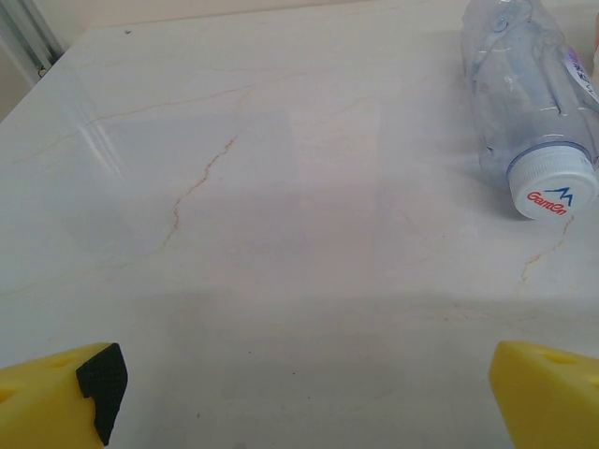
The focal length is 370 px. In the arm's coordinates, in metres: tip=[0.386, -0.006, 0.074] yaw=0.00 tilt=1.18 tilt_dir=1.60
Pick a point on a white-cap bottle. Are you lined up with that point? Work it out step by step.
White-cap bottle: pixel (529, 103)
Going straight down, the gripper lands at: (319, 421)
Offset right in the picture ~ 0.105 m
Offset up in the picture ~ 0.119 m
Picture right, in the arm's axes = (cos(yaw), sin(yaw)) = (cos(0.00), sin(0.00)) = (1.000, 0.000)
Picture up, in the arm's axes = (-sin(yaw), cos(yaw)) = (0.000, 1.000)
Move = offset right * picture right + offset up * picture up = 0.105 * (1.000, 0.000) + 0.119 * (0.000, 1.000) = (0.105, 0.119) m
Goal = tip + move = (0.386, -0.006) + (0.105, 0.119) = (0.491, 0.113) m
Length of the move = sqrt(0.105**2 + 0.119**2) = 0.159 m
Lined up (within 0.02 m)? 0.159 >= 0.02, so no
